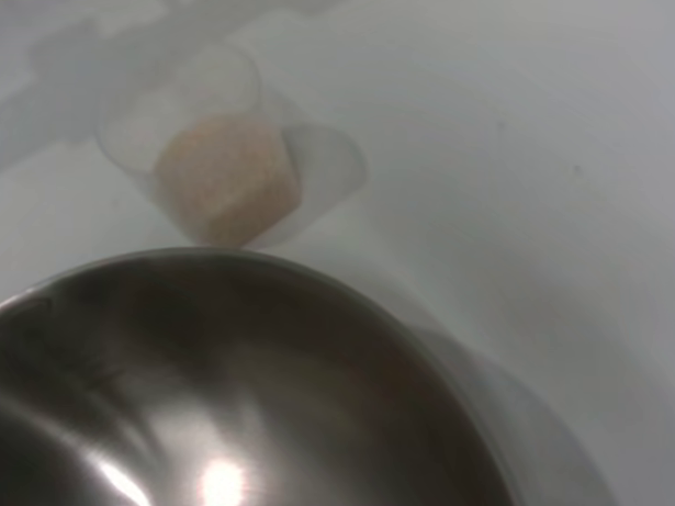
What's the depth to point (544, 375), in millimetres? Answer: ~259mm.
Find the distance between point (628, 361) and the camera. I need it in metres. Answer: ~0.255m.
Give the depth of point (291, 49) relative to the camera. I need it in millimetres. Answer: ~382mm.
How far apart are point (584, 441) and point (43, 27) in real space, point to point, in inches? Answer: ~16.2in.
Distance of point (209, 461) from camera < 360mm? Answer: Yes.
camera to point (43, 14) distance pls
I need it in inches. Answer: ~17.9in.
